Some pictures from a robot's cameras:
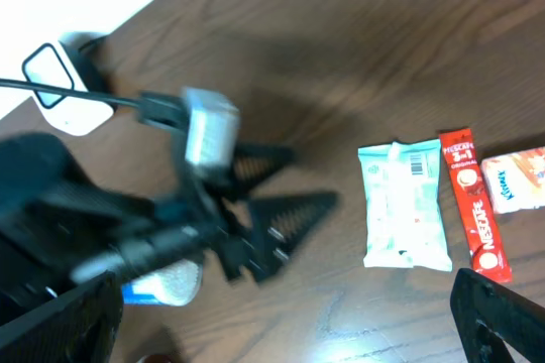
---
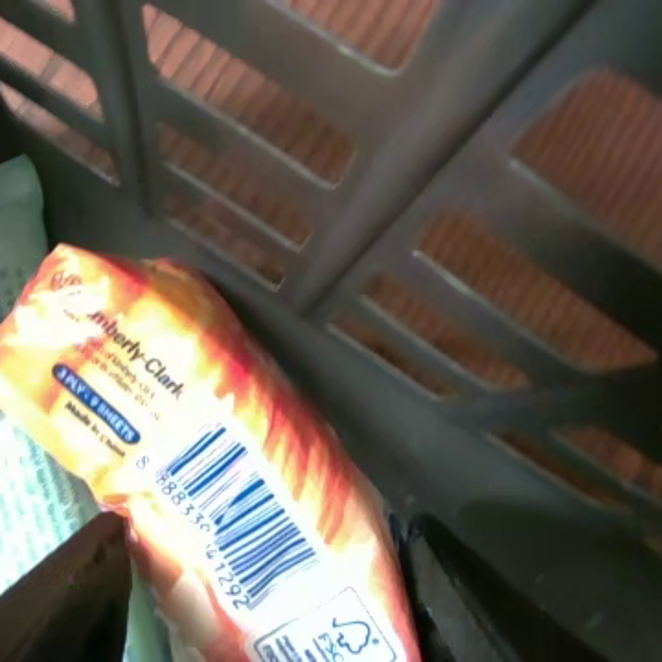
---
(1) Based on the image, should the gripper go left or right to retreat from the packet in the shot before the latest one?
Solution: Left.
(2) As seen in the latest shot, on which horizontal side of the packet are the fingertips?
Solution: Right.
